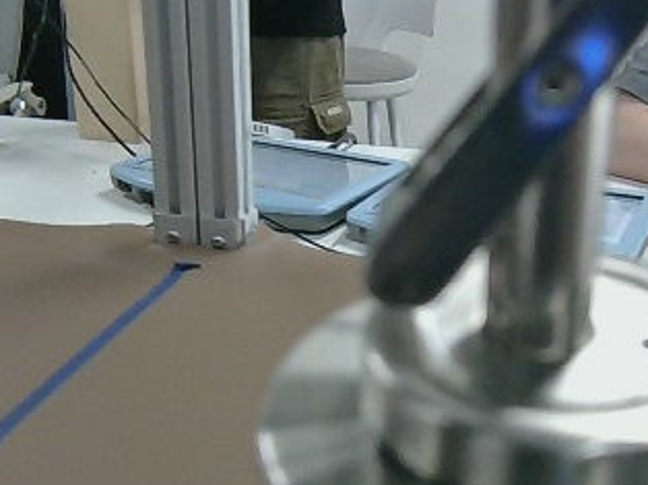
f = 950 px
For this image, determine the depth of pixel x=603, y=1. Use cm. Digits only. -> 12.8
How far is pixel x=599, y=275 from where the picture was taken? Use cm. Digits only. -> 17.2
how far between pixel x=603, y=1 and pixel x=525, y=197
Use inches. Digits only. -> 1.3
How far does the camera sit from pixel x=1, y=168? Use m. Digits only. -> 1.248
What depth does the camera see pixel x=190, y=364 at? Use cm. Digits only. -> 52.2
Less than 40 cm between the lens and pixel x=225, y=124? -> No.
